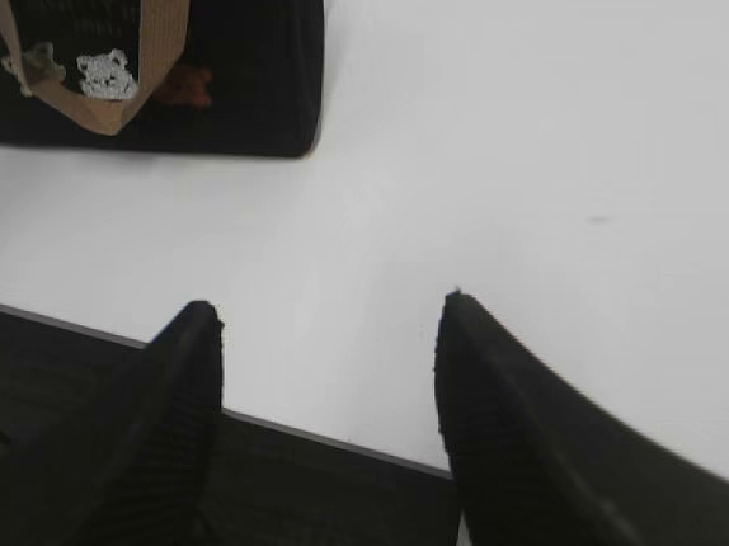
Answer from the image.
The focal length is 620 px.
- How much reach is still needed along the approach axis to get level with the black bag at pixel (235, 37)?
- Approx. 27.0 cm.
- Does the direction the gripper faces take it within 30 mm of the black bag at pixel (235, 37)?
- No.
